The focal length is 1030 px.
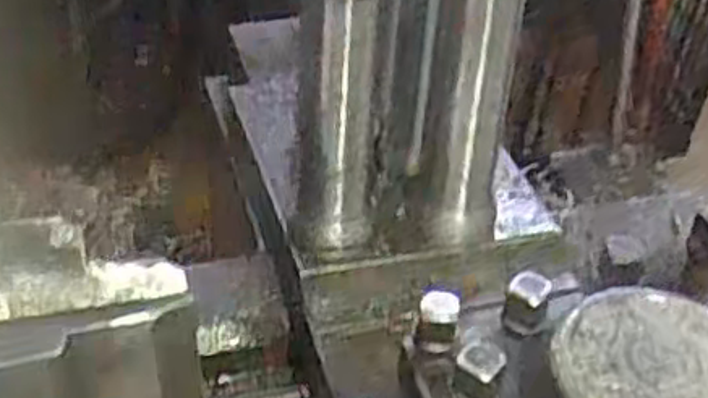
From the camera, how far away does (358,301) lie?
25.67 inches

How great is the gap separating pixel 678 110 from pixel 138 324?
1651 millimetres

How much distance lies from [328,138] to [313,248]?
0.245ft

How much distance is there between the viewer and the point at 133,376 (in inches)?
18.21

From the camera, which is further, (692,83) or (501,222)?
(692,83)

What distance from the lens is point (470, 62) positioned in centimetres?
61.0

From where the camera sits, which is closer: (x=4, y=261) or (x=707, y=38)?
(x=4, y=261)

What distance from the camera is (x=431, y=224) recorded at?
26.56 inches

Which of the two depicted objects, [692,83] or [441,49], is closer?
[441,49]

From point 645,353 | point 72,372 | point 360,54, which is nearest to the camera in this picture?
point 645,353

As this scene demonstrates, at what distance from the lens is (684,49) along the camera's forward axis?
1917 mm

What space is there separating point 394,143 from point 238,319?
16.1cm

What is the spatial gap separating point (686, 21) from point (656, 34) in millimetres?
1093

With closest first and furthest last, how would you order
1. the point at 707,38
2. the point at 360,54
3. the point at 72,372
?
the point at 72,372 < the point at 360,54 < the point at 707,38

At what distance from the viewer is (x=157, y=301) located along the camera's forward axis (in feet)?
1.56

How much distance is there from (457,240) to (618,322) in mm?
270

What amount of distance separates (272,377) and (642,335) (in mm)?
335

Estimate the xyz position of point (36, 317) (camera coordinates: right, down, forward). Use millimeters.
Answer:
(-146, 55, 467)

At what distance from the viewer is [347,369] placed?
624 mm

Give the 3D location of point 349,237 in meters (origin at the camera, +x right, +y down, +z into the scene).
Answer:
(-0.003, 0.024, 0.655)

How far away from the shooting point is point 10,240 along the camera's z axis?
47.5 cm

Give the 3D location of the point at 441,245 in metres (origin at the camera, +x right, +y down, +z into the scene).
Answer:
(0.057, 0.030, 0.677)

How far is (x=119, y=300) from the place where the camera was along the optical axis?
1.585 feet
